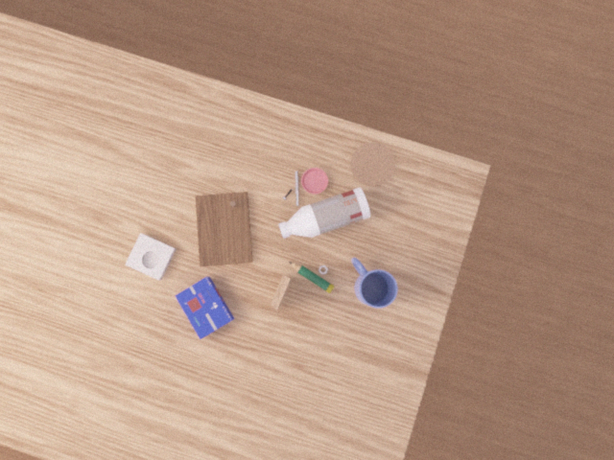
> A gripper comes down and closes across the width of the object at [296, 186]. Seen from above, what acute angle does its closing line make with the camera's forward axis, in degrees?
88
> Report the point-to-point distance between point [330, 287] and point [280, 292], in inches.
4.1
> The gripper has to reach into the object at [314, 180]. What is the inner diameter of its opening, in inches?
1.9
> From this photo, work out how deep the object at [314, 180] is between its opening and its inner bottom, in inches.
0.3
